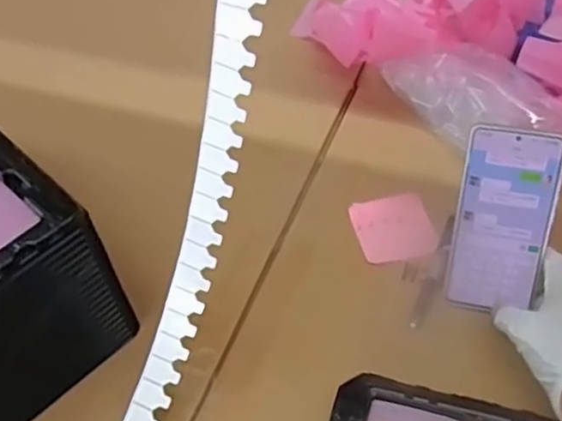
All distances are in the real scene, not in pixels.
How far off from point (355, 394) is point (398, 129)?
333 millimetres

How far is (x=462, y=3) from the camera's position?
0.720 meters

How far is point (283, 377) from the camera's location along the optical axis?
576mm

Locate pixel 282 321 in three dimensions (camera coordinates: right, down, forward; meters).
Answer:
(0.002, 0.103, 0.611)

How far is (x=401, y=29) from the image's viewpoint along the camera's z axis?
0.704m

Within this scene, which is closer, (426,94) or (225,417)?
(225,417)

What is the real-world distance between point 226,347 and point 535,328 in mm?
264

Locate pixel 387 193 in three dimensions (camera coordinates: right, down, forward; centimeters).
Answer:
(11.2, -1.8, 69.1)

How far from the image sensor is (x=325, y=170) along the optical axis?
72.1cm

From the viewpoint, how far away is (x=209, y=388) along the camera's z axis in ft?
1.866

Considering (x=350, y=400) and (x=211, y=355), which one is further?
(x=211, y=355)

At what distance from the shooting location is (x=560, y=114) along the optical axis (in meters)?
0.641

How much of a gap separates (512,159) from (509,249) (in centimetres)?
8.0

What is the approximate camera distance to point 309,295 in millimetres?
624

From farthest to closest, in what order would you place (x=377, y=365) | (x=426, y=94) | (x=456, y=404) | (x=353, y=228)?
(x=426, y=94) → (x=353, y=228) → (x=377, y=365) → (x=456, y=404)

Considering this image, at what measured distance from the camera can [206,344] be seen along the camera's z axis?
1.959 ft

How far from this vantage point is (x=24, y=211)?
50.0 centimetres

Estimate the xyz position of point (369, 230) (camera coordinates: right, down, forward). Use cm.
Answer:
(8.9, 2.0, 66.2)

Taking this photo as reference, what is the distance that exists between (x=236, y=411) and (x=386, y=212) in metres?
0.252

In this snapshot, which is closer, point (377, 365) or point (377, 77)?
point (377, 365)

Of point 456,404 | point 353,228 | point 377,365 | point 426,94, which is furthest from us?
point 426,94

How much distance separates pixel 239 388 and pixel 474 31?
1.582ft

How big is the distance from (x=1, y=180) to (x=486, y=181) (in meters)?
0.391
